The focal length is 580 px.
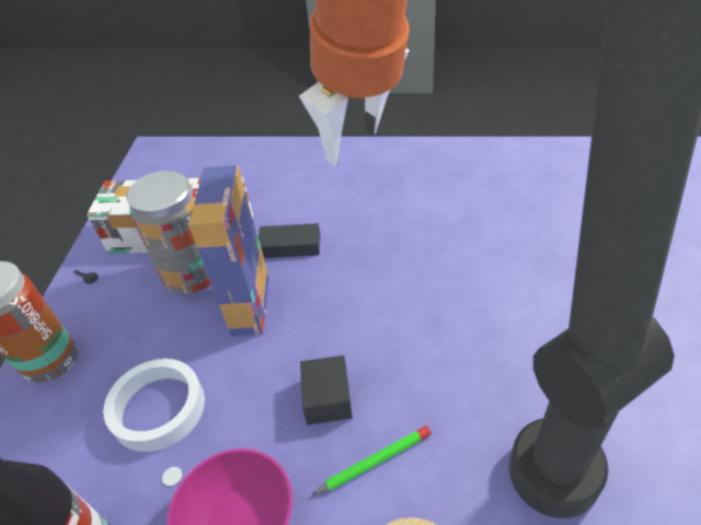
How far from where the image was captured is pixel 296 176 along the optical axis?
890mm

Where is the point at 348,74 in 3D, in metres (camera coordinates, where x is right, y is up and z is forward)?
(-0.001, 0.156, 0.478)

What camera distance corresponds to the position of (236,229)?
0.586m

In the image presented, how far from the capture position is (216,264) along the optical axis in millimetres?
597

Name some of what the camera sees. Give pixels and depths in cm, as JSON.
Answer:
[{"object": "block", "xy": [325, 389], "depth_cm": 58.5}, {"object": "pen", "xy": [374, 459], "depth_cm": 55.8}, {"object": "box", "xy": [230, 248], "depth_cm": 58.1}]

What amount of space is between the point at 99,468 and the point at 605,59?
575mm

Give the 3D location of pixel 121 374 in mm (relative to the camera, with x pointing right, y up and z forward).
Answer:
(-257, -126, 664)

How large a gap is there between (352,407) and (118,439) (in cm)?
23.5

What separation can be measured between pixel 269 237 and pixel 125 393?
0.843 feet

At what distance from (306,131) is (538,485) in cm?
206.8

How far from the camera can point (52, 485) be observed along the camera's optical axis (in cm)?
42.8

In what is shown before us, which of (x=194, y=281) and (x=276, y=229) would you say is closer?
(x=194, y=281)

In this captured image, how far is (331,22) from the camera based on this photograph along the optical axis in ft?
1.479

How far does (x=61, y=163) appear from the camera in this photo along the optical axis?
2363mm

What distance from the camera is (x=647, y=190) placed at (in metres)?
0.284

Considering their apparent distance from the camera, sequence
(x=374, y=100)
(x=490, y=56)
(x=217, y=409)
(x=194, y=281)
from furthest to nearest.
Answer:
1. (x=490, y=56)
2. (x=194, y=281)
3. (x=217, y=409)
4. (x=374, y=100)

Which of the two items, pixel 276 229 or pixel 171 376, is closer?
pixel 171 376

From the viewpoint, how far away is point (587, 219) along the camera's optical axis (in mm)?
321
